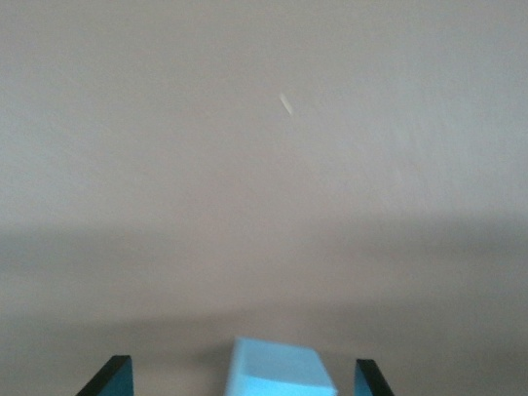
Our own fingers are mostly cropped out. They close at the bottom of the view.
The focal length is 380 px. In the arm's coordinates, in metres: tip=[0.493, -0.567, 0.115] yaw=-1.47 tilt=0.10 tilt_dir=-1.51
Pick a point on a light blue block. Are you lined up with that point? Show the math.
Light blue block: at (281, 392)
Going straight down, the gripper lands at: (238, 311)
Gap right in the image: about 0.021 m
Gap up in the image: about -0.028 m
Image right, in the arm's axes = (cos(yaw), sin(yaw)) = (cos(-1.47), sin(-1.47)) = (0.101, -0.995)
Image up, in the arm's axes = (-sin(yaw), cos(yaw)) = (0.995, 0.101)
Move = gap right * image right + gap up * image up = 0.021 * (0.101, -0.995) + (-0.028) * (0.995, 0.101) = (-0.026, -0.024) m
Target = tip + move = (0.493, -0.567) + (-0.026, -0.024) = (0.467, -0.591) m
Length of the move = sqrt((-0.026)^2 + (-0.024)^2) = 0.035 m
Lined up (within 0.02 m)? 0.035 >= 0.02, so no
